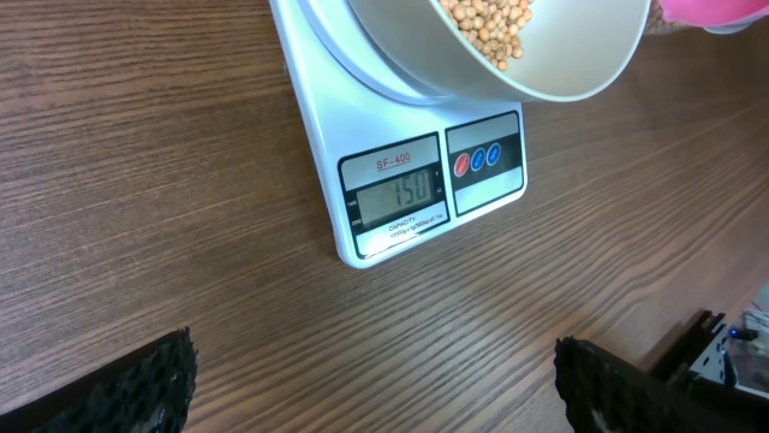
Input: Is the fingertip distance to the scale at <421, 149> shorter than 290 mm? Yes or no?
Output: yes
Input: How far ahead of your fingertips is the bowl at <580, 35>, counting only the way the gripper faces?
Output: 15.2 cm
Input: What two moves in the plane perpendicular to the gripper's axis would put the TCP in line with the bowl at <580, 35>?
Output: 10.2 cm to the right and 6.9 cm up
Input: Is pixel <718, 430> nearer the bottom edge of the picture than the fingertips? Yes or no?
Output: yes
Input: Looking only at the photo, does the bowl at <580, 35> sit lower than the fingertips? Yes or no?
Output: no
